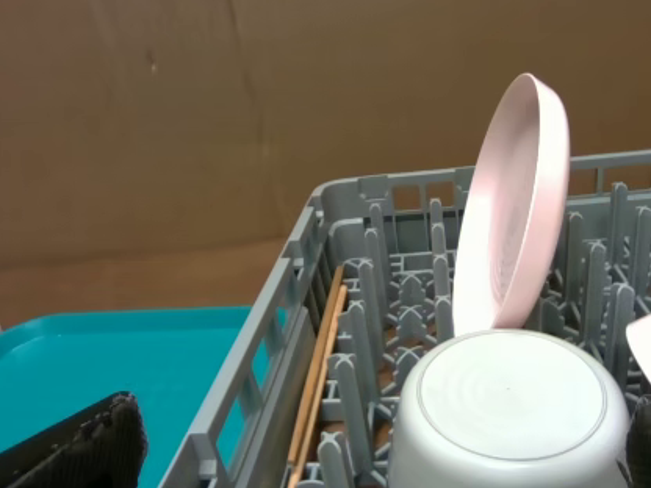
1. From where the camera sits, does the point at (595, 233) lie nearer than the point at (489, 85)? Answer yes or no.
Yes
2. Which sits closer to the camera, the point at (326, 407) or the brown cardboard wall at (202, 99), in this frame?
point at (326, 407)
3. Of the point at (188, 473) and the point at (233, 252), is the latter farther from the camera? Answer yes or no.
Yes
4. camera to the point at (453, 125) distance pls
Answer in centimeters. Number only.
55.8
